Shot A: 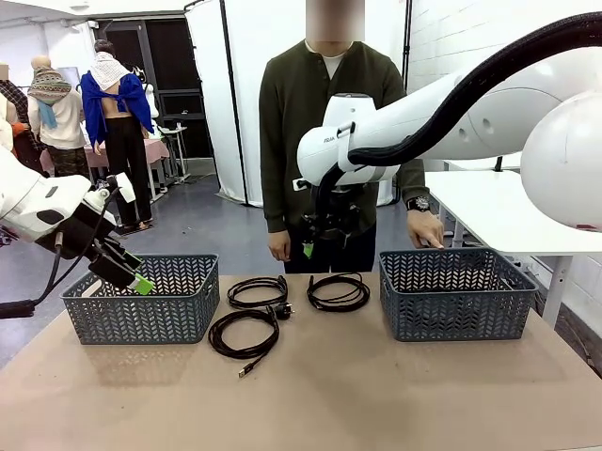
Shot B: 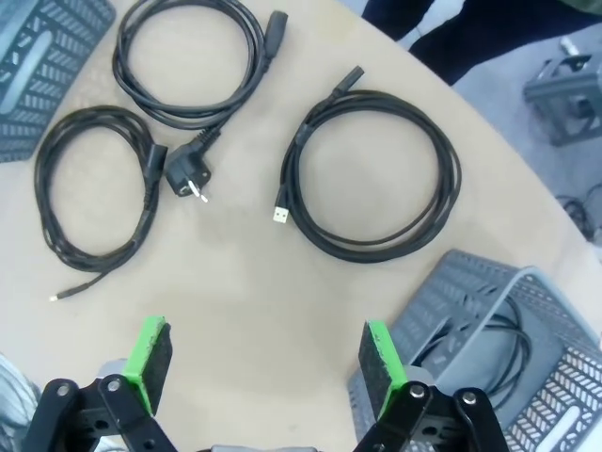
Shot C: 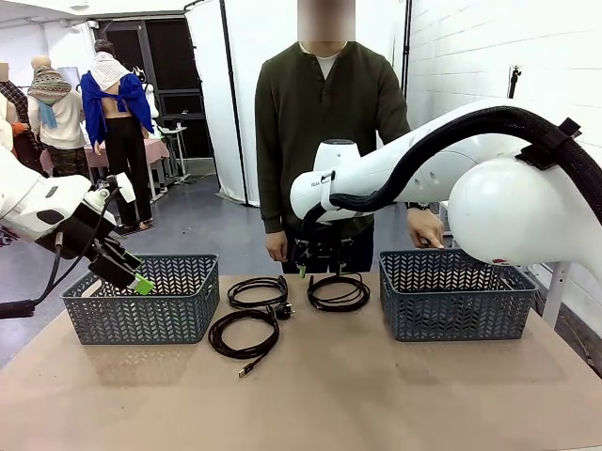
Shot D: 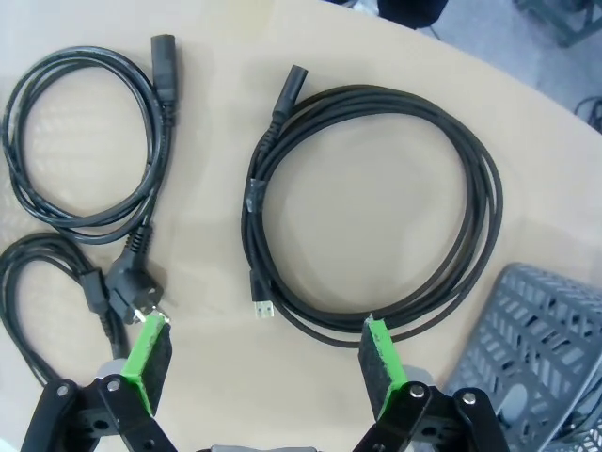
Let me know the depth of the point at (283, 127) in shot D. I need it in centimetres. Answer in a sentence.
The point at (283, 127) in shot D appears at a camera distance of 20.5 cm.
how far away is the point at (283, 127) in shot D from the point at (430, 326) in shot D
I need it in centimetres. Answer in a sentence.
The point at (430, 326) in shot D and the point at (283, 127) in shot D are 17.3 cm apart.
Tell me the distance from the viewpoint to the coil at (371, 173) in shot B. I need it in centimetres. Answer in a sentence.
Judging by eye, the coil at (371, 173) in shot B is 32.0 cm from the camera.
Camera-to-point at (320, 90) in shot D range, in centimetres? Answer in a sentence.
Relative to the camera, the point at (320, 90) in shot D sits at a depth of 20.3 cm.
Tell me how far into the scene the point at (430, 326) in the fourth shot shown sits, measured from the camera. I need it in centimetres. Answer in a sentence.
The scene depth at the point at (430, 326) in the fourth shot shown is 23.4 cm.
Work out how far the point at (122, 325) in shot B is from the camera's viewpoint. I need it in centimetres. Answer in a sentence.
The point at (122, 325) in shot B lies at roughly 33.1 cm from the camera.
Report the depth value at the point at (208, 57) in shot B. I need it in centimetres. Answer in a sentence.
The estimated depth of the point at (208, 57) in shot B from the camera is 29.2 cm.
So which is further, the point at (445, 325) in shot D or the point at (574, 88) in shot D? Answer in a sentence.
Of the point at (445, 325) in shot D and the point at (574, 88) in shot D, the more distant from the viewpoint is the point at (574, 88) in shot D.
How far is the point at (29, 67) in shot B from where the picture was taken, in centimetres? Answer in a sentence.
From the lens, the point at (29, 67) in shot B is about 20.4 cm away.
